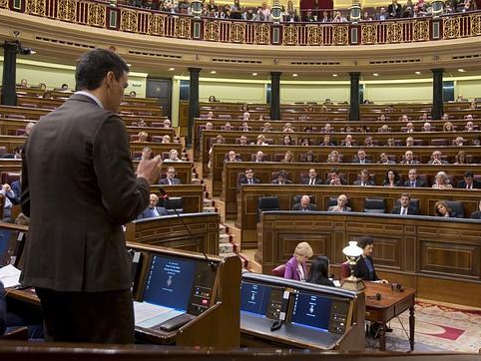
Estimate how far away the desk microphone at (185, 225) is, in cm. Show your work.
Edges: (158, 188), (211, 268)
Actual size parallel to the image plane: about 39.0 cm
Apparent size = sqrt((211 - 158)^2 + (268 - 188)^2) = 96 px
Focal length: about 490 px
Depth = focal length * actual size / apparent size = 490 * 39.0 / 96 = 199.1 cm
